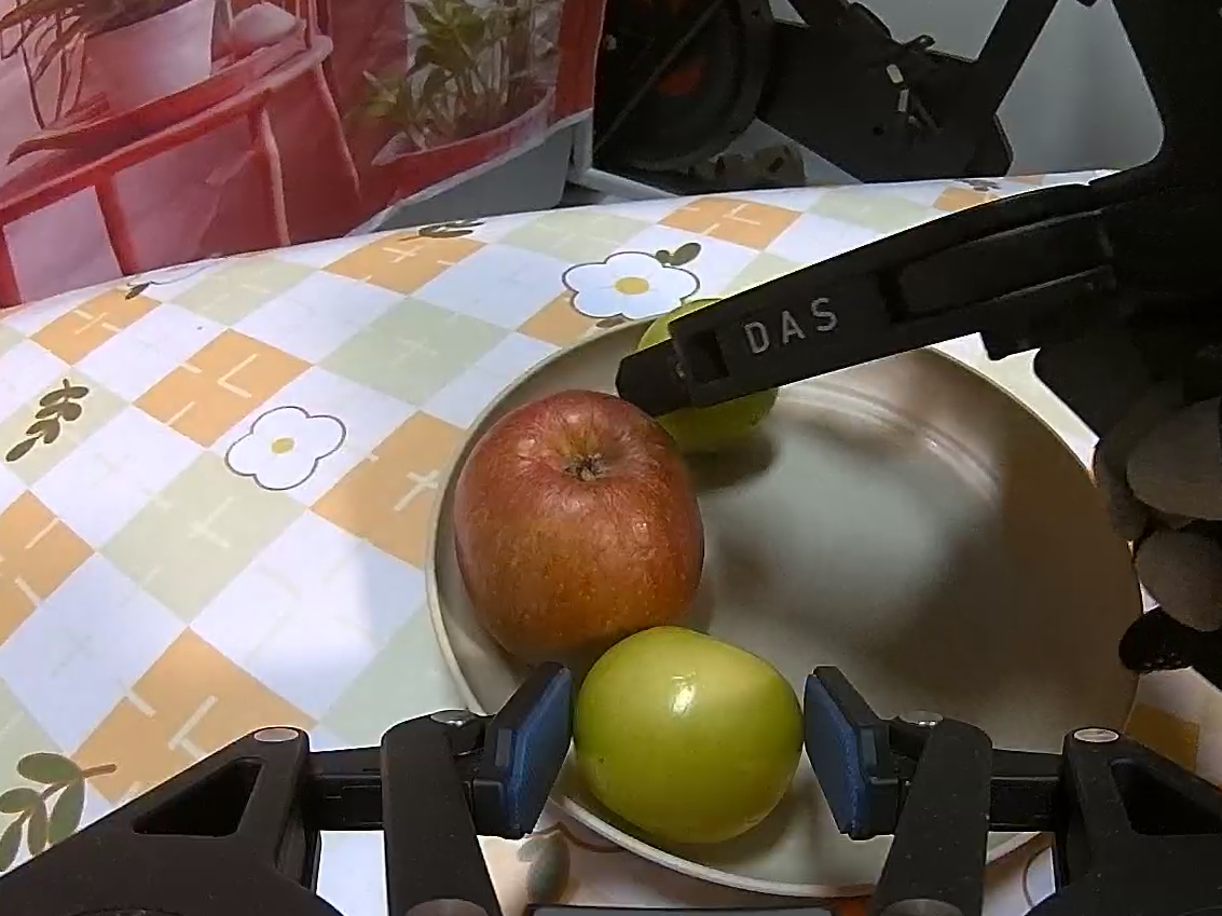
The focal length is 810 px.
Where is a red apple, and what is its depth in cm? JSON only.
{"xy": [577, 515], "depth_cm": 16.9}
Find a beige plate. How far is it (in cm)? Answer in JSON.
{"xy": [906, 529], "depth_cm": 24.2}
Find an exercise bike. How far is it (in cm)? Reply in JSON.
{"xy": [697, 57], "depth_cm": 114.8}
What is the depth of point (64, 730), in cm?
17.0
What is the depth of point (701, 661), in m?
0.153
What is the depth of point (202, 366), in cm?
27.9
